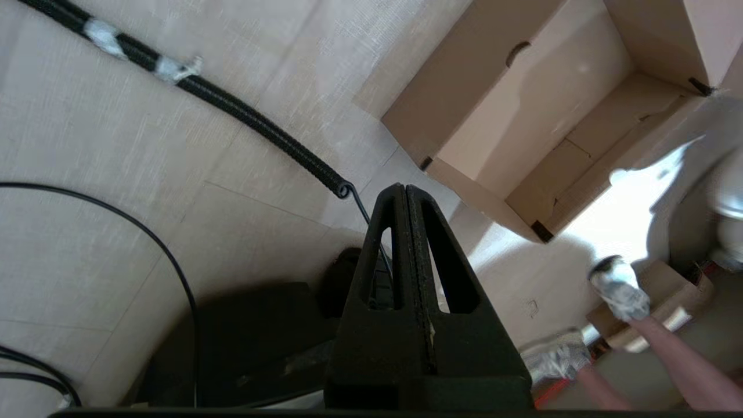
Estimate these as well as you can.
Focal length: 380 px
How wide must the gripper open to fit around the greyish-white shoe near (612, 276)?
3.6 in.
The shoebox near (680, 295) and the greyish-white shoe near (612, 276): distance?
7.3 in.
How long is the greyish-white shoe near (612, 276) at its longest point?
6.6 in.
